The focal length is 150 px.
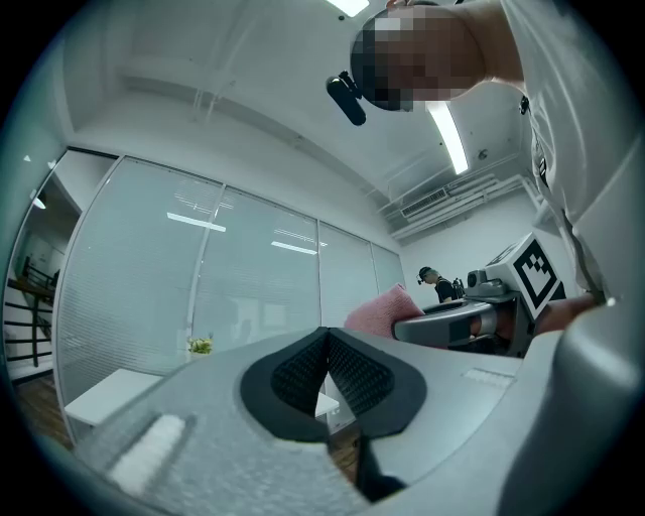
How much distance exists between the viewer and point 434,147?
1.717 m

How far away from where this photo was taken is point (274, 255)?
1326mm

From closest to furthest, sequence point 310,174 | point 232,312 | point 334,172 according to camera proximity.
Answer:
point 232,312, point 310,174, point 334,172

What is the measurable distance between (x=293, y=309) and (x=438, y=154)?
9.805 ft

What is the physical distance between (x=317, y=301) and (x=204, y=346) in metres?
1.028

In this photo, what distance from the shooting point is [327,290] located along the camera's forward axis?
1.574m

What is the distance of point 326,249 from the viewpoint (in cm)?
175.3

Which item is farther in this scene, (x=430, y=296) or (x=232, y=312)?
(x=430, y=296)

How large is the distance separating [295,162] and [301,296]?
5.714ft

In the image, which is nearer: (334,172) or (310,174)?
(310,174)

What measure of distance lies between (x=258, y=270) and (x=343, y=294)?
97.0 cm

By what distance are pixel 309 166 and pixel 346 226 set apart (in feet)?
3.372

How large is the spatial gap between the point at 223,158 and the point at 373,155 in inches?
78.26

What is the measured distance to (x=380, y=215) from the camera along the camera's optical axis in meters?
3.032

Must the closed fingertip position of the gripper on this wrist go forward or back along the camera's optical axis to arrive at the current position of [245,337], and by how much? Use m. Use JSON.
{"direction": "forward", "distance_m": 0.858}

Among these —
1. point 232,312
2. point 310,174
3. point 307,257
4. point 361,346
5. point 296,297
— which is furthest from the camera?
point 310,174

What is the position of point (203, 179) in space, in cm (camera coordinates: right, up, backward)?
(-108.0, 67.3, -105.6)

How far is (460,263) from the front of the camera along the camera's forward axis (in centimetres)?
229.0

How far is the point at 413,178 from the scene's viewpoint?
2.309 meters

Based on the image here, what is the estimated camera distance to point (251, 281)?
112.9 cm

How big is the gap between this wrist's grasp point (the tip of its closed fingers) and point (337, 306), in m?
1.567

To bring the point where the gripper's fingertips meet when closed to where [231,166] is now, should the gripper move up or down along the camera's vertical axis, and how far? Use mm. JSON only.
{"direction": "up", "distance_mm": 947}

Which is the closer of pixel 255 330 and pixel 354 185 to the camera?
pixel 255 330

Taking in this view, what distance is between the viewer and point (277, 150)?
173.0 centimetres

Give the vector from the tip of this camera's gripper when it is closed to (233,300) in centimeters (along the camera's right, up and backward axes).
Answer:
(-68.0, -28.2, -88.7)

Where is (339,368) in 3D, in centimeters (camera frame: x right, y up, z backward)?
(1.0, -7.8, -9.0)

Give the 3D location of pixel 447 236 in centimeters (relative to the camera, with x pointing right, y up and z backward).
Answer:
(249.9, 38.8, -258.3)
